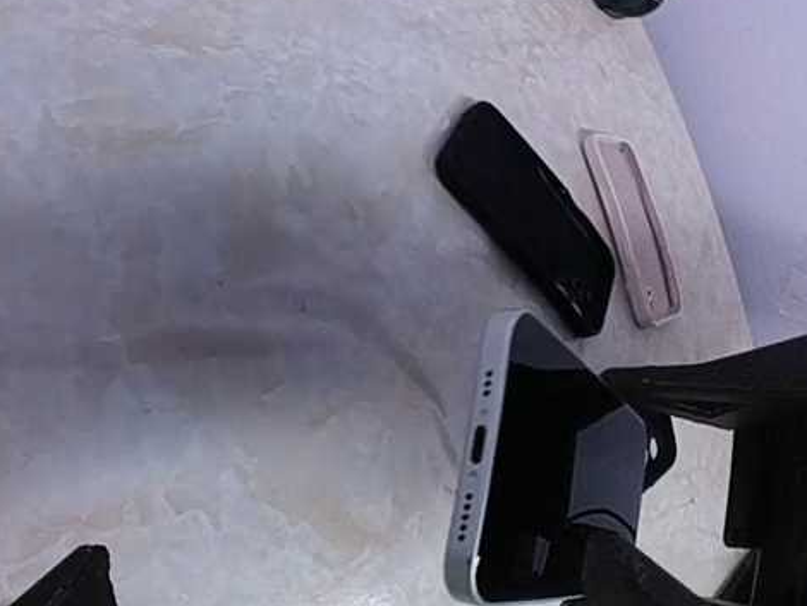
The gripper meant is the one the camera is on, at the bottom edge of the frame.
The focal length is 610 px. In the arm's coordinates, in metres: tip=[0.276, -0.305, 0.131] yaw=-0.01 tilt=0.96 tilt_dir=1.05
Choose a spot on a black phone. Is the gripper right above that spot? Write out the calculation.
Black phone: pixel (486, 165)
Spot straight below the gripper: (144, 527)
Offset right in the picture ≈ 0.178 m
Offset up in the picture ≈ 0.189 m
Picture right, in the arm's axes = (cos(yaw), sin(yaw)) = (cos(-0.01), sin(-0.01)) = (1.000, -0.010)
Picture up, in the arm's axes = (-sin(yaw), cos(yaw)) = (0.010, 1.000)
Move = offset right · picture right + offset up · picture up = 0.178 · (1.000, -0.010) + 0.189 · (0.010, 1.000) = (0.180, 0.187) m
Target = tip + move = (0.276, -0.305) + (0.180, 0.187) = (0.456, -0.118) m
Length of the move = √(0.180² + 0.187²) = 0.260 m
Lined up (within 0.02 m)? 0.260 ≥ 0.02, so no
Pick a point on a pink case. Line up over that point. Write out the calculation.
Pink case: pixel (612, 162)
Spot straight below the gripper: (144, 527)
Offset right in the picture ≈ 0.340 m
Offset up in the picture ≈ 0.247 m
Picture right, in the arm's axes = (cos(yaw), sin(yaw)) = (cos(-0.01), sin(-0.01)) = (1.000, -0.010)
Picture up, in the arm's axes = (-sin(yaw), cos(yaw)) = (0.010, 1.000)
Move = offset right · picture right + offset up · picture up = 0.340 · (1.000, -0.010) + 0.247 · (0.010, 1.000) = (0.342, 0.244) m
Target = tip + move = (0.276, -0.305) + (0.342, 0.244) = (0.618, -0.061) m
Length of the move = √(0.342² + 0.244²) = 0.420 m
Lined up already (within 0.02 m)? 0.420 ≥ 0.02, so no
